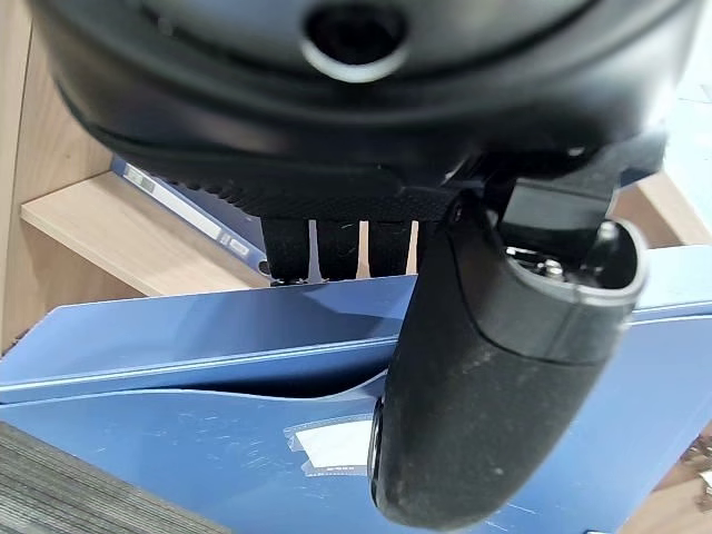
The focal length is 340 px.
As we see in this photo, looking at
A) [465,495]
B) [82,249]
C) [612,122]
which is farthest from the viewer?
[82,249]

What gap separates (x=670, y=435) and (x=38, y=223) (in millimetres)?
610

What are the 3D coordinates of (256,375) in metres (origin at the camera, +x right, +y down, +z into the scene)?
(-0.033, 0.027, 0.095)

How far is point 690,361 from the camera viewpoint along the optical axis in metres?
0.11

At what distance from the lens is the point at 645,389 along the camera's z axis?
0.12m

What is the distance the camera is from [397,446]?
8.2cm

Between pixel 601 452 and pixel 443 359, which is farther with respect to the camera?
pixel 601 452

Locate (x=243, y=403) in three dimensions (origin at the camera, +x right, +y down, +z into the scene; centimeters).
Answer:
(-3.7, 3.5, 9.7)

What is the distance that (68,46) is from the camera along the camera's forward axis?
0.04 m

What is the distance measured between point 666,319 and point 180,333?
14.3cm

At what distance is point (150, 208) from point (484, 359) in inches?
25.44

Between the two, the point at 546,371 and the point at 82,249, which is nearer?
the point at 546,371

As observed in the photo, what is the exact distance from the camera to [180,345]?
0.316 ft

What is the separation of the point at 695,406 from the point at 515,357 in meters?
0.12

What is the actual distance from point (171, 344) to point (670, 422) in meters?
0.18

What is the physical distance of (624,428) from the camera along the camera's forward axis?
0.13 meters

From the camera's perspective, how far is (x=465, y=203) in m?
0.06

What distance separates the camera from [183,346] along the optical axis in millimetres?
96

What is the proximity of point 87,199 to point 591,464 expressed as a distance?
632 millimetres

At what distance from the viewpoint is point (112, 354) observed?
9.6 cm

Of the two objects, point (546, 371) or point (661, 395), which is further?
point (661, 395)

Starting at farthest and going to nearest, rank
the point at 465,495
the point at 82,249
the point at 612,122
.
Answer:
the point at 82,249 > the point at 465,495 > the point at 612,122

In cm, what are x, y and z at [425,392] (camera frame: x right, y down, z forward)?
(1.1, 2.3, 7.0)
